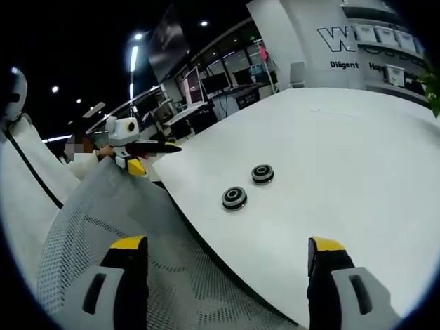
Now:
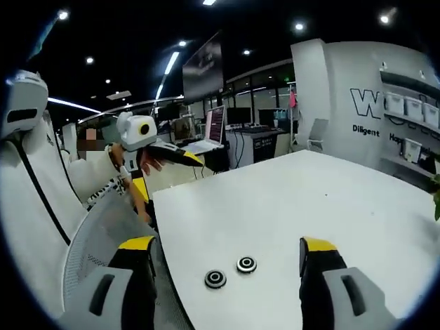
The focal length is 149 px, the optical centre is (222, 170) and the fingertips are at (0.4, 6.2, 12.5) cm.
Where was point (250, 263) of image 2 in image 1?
[265, 170]
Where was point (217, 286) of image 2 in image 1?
[236, 203]
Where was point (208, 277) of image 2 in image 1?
[225, 197]
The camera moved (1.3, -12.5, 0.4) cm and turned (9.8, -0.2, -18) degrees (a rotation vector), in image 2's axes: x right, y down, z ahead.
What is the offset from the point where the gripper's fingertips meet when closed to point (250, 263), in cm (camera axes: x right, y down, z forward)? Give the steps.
In image 1: (265, 170)
Lens distortion: too large to triangulate
Depth by eye ≈ 26.5 cm
Right of the camera ≈ 5.7 cm
Down from the camera ≈ 19.6 cm
Offset = (right, down, depth) − fingertips = (5.7, 19.6, 26.5) − (0.4, 6.2, 12.5) = (5.3, 13.4, 14.0) cm
Is that point where the fingertips would close? no
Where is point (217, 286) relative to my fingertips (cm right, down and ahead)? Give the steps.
In image 1: (236, 203)
Lens distortion: too large to triangulate
Depth by eye ≈ 22.5 cm
Right of the camera ≈ -1.1 cm
Down from the camera ≈ 22.5 cm
Offset = (right, down, depth) − fingertips = (-1.1, 22.5, 22.5) − (0.4, 6.2, 12.5) = (-1.5, 16.3, 10.0) cm
Is that point where the fingertips would close? no
